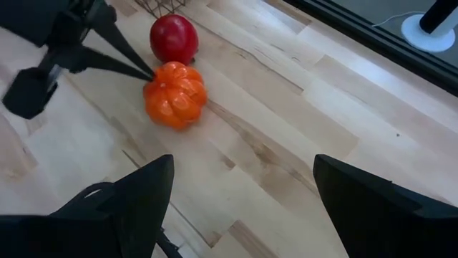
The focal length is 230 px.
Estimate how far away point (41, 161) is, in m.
0.305
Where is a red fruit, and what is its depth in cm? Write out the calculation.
Position in the image: (174, 38)
Endpoints: (150, 36), (198, 41)
Apparent size = sqrt((198 - 150)^2 + (41 - 36)^2) = 48 px
Physical size ≈ 6.7 cm
Distance from the camera = focal length * physical size / apparent size = 230 * 6.7 / 48 = 32.1 cm
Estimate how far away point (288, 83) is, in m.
0.335
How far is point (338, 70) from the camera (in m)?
0.340
